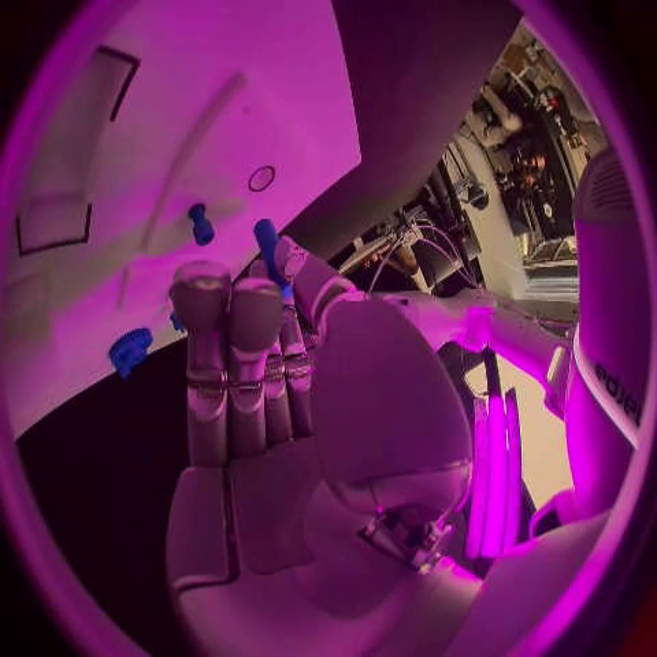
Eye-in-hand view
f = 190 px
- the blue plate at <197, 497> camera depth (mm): not in the image
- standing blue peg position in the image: <203, 223>
